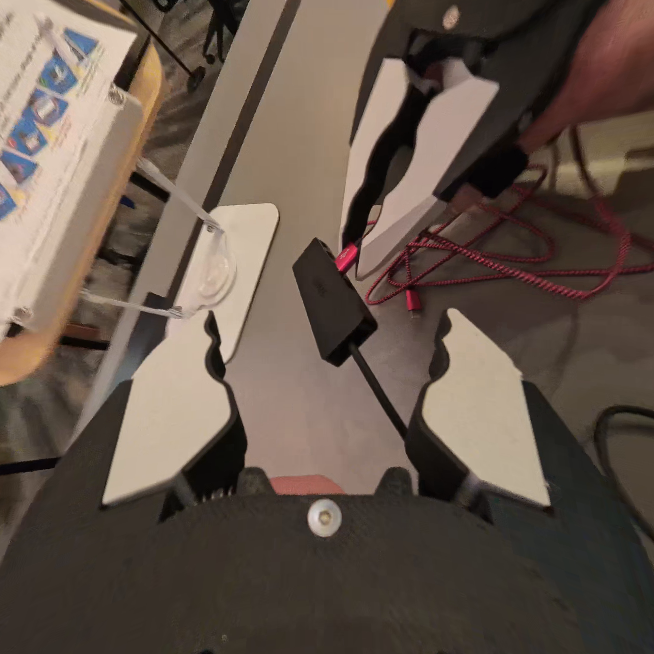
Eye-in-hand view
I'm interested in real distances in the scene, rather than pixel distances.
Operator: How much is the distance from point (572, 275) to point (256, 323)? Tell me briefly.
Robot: distance from point (572, 275) to point (256, 323) is roughly 29.2 centimeters
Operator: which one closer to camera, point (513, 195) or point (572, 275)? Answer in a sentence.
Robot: Of point (513, 195) and point (572, 275), nearest the camera position is point (572, 275).
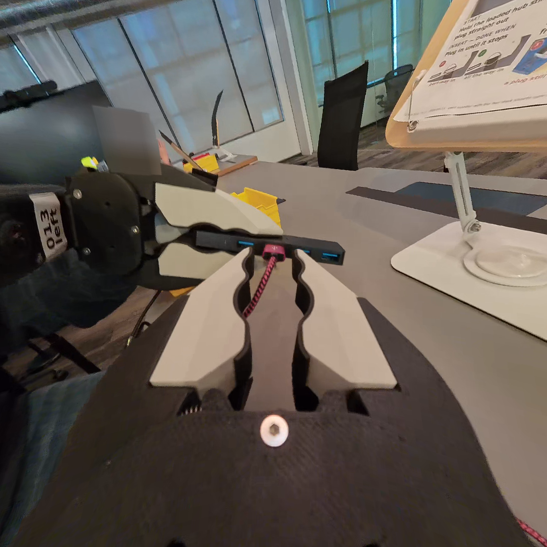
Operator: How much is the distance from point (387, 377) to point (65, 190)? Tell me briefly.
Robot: distance from point (387, 377) to point (65, 190) is roughly 21.9 centimeters
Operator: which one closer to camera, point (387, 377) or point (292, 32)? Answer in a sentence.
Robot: Of point (387, 377) and point (292, 32), nearest the camera position is point (387, 377).
